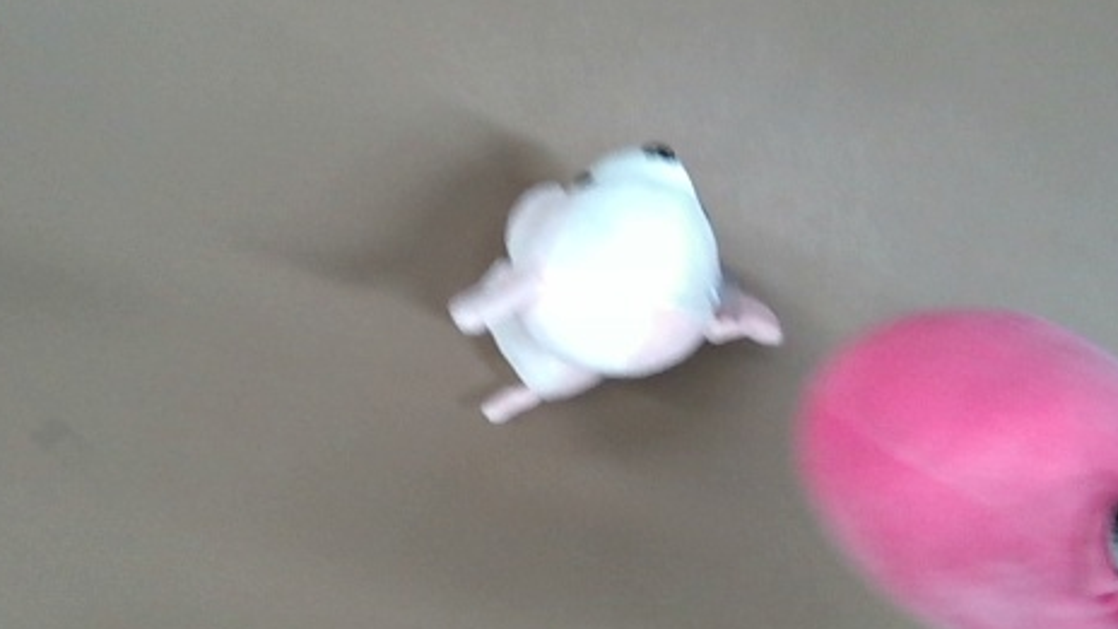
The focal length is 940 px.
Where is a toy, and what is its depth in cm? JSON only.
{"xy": [610, 287], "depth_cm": 42.4}
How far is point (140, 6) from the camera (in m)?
0.489
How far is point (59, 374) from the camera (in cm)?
52.3
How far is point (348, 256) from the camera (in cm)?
55.0
